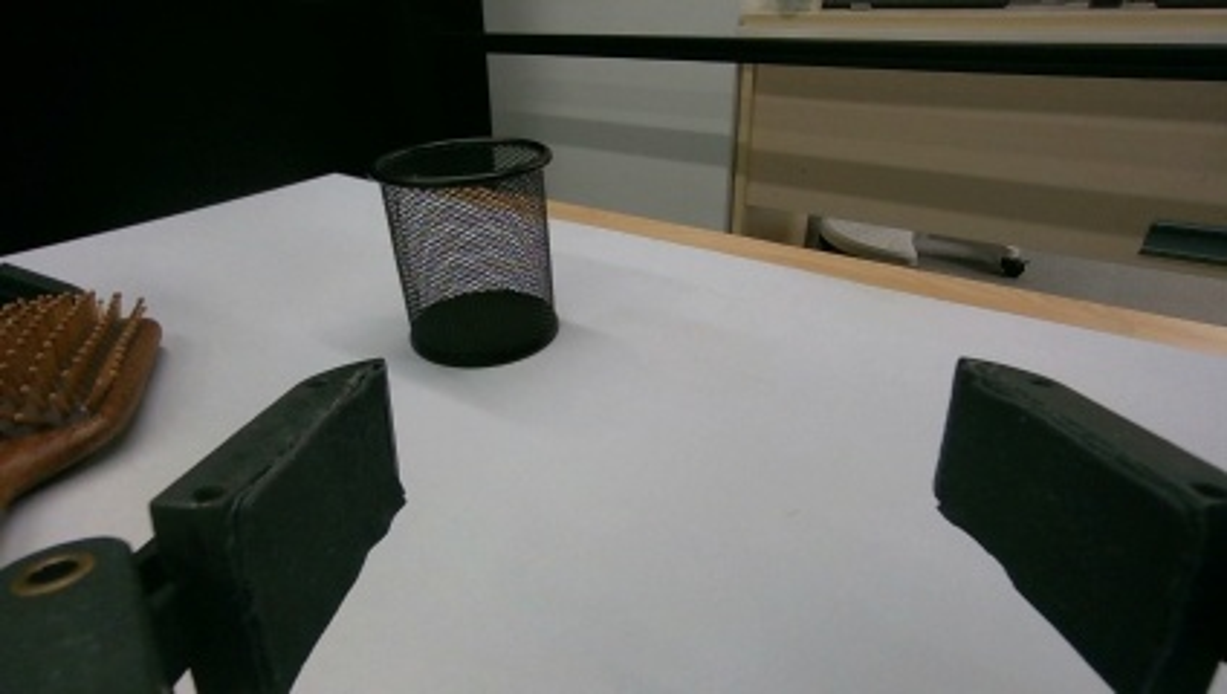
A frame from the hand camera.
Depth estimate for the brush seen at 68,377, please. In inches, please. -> 10.5 in.
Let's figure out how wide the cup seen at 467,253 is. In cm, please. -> 7.6 cm.
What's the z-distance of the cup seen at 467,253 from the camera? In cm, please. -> 29.8 cm.
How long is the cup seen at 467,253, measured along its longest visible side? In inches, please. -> 5.0 in.
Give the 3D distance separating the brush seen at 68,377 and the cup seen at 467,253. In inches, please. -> 6.9 in.
